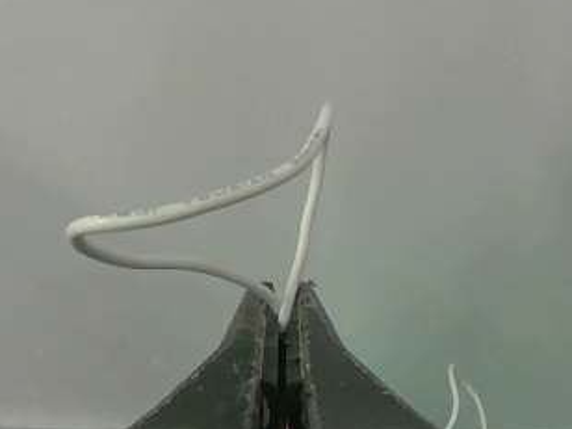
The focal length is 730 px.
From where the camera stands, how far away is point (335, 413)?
0.09 meters

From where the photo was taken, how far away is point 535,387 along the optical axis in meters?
0.50

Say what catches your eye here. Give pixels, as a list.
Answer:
- white cable (188, 210)

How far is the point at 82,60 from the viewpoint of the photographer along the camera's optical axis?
14.96 inches

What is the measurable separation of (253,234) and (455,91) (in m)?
0.16

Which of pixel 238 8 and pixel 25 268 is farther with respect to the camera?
pixel 25 268

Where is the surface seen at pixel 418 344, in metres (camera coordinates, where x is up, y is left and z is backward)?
(-0.088, -0.090, -0.493)

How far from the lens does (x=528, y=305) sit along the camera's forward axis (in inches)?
17.44

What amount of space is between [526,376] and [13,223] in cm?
36.3

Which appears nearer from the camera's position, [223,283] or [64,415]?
[223,283]

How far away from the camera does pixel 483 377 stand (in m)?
0.51

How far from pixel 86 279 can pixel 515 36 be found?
0.34 m

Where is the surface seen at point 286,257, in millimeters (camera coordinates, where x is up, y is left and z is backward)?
(-27, -1, -456)

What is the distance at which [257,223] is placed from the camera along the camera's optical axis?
0.44 meters

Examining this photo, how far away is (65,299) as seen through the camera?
21.32 inches

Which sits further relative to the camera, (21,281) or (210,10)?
(21,281)

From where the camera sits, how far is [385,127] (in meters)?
0.37

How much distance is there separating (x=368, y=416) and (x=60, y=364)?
0.58 meters
